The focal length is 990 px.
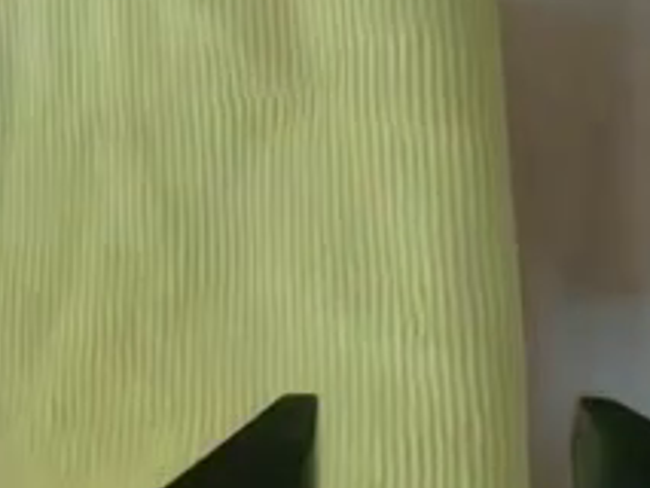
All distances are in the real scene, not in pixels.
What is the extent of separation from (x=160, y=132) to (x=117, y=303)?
3.4 cm

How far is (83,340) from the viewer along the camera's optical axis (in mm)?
193

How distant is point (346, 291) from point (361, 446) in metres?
0.03

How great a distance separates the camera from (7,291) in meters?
0.20

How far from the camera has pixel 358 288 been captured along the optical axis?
7.09 inches

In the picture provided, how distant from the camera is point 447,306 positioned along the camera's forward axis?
17.6 cm

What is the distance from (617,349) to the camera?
18.0 centimetres

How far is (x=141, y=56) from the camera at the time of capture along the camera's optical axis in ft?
0.64

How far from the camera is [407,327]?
0.18m

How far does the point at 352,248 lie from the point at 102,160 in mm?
54

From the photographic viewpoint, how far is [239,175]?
0.19 meters

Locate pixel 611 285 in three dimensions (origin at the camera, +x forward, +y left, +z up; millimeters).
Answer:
(183, -54, -8)

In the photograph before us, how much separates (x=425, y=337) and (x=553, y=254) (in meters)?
0.03

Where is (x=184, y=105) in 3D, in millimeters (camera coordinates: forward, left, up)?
(193, 27, 27)

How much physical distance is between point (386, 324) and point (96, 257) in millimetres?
60

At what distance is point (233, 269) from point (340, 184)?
0.086 ft

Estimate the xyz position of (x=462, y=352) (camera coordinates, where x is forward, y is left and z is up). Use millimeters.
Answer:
(173, -24, -19)

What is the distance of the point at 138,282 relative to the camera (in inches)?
7.62
